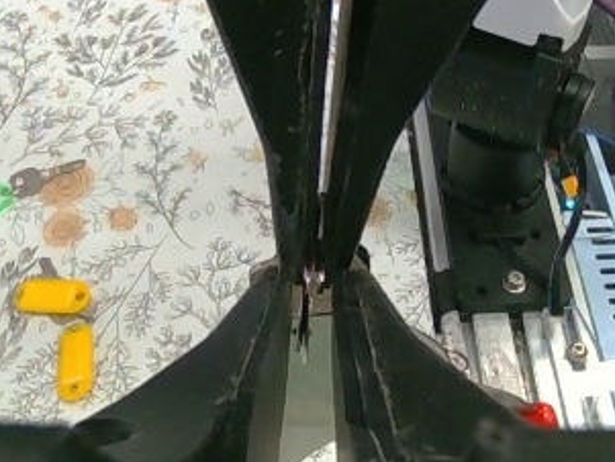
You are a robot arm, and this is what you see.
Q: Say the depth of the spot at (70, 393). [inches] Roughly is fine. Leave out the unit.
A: 18
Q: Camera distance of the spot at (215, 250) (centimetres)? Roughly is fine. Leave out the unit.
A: 52
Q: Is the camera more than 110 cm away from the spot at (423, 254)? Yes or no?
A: No.
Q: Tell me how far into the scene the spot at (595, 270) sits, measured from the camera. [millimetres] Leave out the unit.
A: 496
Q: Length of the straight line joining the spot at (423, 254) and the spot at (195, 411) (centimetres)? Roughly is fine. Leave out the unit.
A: 44
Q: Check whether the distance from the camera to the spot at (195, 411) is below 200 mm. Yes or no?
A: Yes.
